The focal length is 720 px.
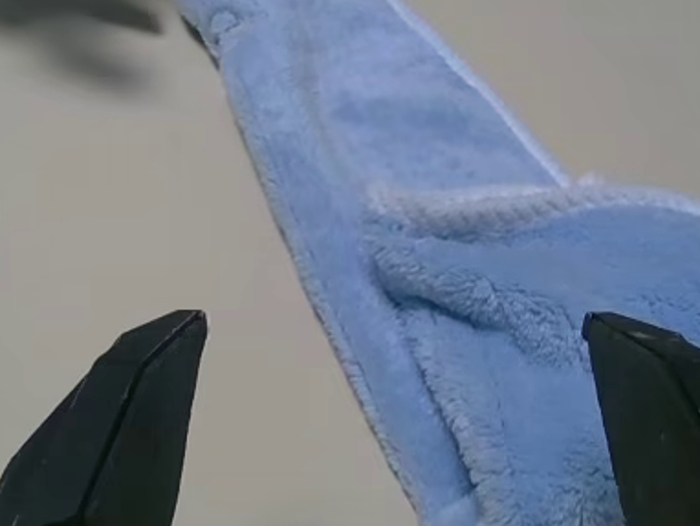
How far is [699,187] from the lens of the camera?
12.59 inches

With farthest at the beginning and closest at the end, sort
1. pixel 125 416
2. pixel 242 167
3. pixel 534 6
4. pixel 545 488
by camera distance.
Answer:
pixel 534 6
pixel 242 167
pixel 545 488
pixel 125 416

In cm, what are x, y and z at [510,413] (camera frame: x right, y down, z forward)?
(4.2, 3.9, 19.0)

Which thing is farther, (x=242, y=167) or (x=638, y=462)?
(x=242, y=167)

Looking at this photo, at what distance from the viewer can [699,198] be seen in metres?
0.313

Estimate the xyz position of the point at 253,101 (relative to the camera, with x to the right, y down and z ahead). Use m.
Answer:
(-0.039, -0.065, 0.292)

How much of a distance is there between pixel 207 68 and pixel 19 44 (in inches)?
3.34

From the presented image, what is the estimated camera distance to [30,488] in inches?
3.02

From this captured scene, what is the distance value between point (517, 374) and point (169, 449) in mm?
119

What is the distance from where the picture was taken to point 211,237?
243mm

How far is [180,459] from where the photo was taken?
0.359 feet

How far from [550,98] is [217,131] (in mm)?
168

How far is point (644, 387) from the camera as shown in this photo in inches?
4.04

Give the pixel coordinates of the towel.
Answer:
(510, 356)

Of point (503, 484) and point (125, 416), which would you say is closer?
point (125, 416)

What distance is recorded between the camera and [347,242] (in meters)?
0.238

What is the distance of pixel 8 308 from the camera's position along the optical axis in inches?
8.08

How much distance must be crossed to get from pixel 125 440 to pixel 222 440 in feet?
0.333
